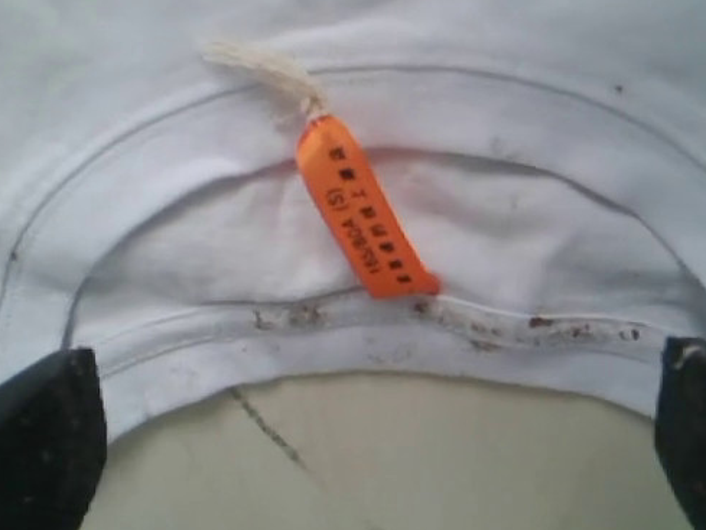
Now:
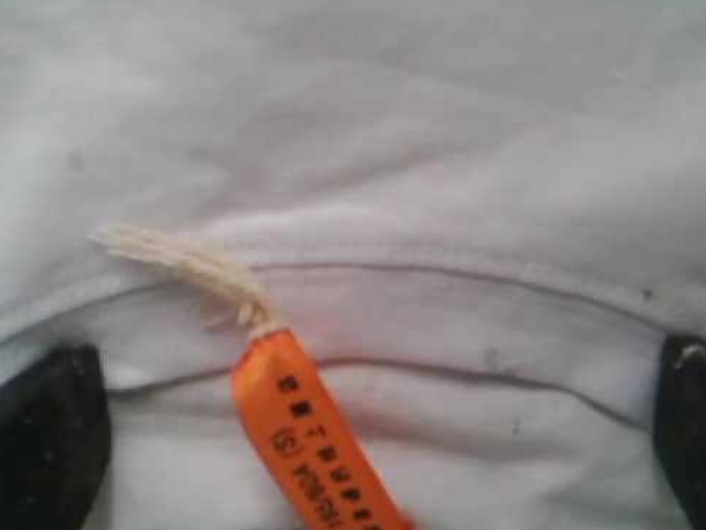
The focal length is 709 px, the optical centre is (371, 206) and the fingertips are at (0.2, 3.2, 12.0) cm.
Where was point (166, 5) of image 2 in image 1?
out of view
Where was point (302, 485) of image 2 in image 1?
[349, 236]
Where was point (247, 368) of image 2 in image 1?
[307, 142]
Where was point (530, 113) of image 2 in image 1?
out of view
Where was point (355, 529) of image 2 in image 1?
[391, 277]
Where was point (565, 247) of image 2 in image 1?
[552, 49]
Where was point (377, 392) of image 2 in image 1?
[409, 174]
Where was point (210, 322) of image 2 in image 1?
[280, 120]
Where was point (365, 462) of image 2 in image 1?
[397, 222]
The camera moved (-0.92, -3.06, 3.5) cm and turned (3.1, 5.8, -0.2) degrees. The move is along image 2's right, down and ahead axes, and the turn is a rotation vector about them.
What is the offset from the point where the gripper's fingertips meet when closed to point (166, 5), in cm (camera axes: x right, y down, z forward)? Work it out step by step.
Same point in image 1: out of view, so can't triangulate
Estimated depth ≈ 10.5 cm
Right of the camera = (x - centre x) * depth / focal length = (166 - 371) * 10.5 / 709 = -3.0 cm
Down from the camera = (y - centre y) * depth / focal length = (5 - 206) * 10.5 / 709 = -3.0 cm
From the fingertips = (right, down, depth) - fingertips = (-3.0, -3.0, 10.5) - (0.2, 3.2, 12.0) = (-3.2, -6.2, -1.5) cm
Is that point where the fingertips would close? no
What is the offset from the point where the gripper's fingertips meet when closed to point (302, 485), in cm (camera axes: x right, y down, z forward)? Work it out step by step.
Same point in image 1: (349, 236)
Lens distortion: small
Corrected for the turn = (349, 236) rotated by (-3.1, -5.8, 0.2) degrees = (276, 275)
Parallax in y = 275 - 485 = -210 px
Pixels from centre = 275 - 206 = 69 px
Depth = (focal length * move down - pixels from centre * move ahead) / parallax = (709 * (-3.06) - 69 * 3.5) / (-210) = (-2169.54 - 241.5) / (-210) = -2411.04 / (-210) = 11.5 cm
Right of the camera = (x - centre x) * depth / focal length = (302 - 371) * 11.5 / 709 = -1.1 cm
Down from the camera = (y - centre y) * depth / focal length = (485 - 206) * 11.5 / 709 = 4.5 cm
From the fingertips = (right, down, depth) - fingertips = (-1.1, 4.5, 11.5) - (0.2, 3.2, 12.0) = (-1.3, 1.3, -0.5) cm
Is that point where the fingertips would close? maybe
